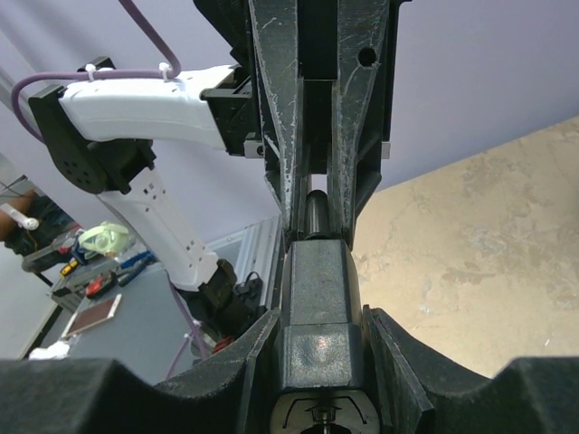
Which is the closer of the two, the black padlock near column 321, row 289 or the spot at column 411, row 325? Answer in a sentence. It looks like the black padlock near column 321, row 289 is nearer.
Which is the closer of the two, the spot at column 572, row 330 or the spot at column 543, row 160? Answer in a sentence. It looks like the spot at column 572, row 330 is nearer.
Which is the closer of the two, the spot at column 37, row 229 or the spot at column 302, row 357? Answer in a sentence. It looks like the spot at column 302, row 357 is nearer.
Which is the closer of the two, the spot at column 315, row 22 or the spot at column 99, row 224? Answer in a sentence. It looks like the spot at column 315, row 22 is nearer.
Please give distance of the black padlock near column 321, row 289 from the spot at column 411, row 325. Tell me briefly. 481 mm
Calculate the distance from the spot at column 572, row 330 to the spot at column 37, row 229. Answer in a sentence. It comes to 1906 mm.
